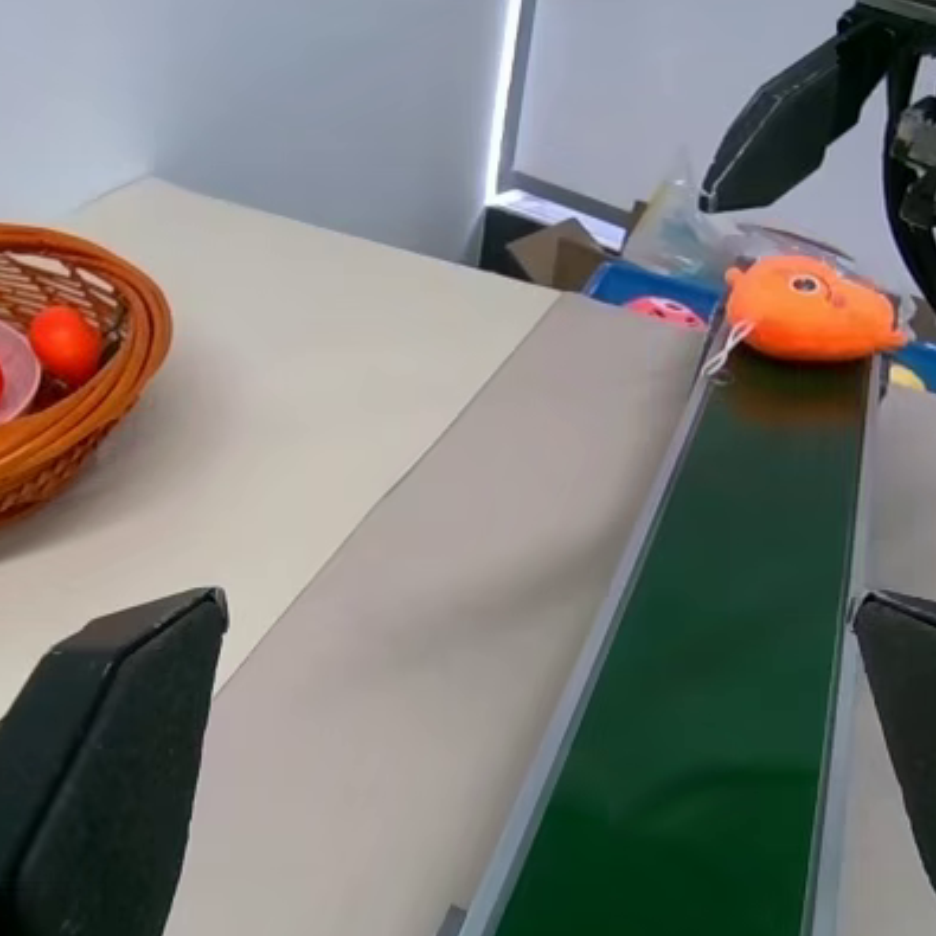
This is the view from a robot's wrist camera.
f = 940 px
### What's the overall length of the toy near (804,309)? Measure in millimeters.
About 92 mm, I think.

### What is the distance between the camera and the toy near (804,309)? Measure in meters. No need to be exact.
Roughly 0.49 m.

